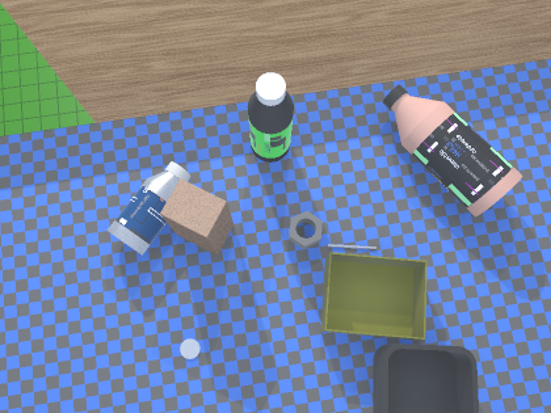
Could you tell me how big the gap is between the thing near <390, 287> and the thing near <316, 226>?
Approximately 2.2 cm

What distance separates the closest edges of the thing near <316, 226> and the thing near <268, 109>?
Approximately 7.9 cm

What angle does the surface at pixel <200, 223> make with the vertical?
Approximately 89 degrees

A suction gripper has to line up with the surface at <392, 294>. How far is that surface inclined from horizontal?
Approximately 0 degrees

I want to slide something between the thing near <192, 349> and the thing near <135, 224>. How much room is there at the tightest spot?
Approximately 11.4 cm

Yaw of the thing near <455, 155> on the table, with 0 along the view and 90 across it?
Approximately 45 degrees

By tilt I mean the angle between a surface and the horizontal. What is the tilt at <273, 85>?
Approximately 0 degrees

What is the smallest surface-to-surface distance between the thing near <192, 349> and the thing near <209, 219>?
Approximately 10.5 cm

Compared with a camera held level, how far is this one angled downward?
Approximately 75 degrees

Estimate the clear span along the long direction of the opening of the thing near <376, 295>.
Approximately 10.7 cm

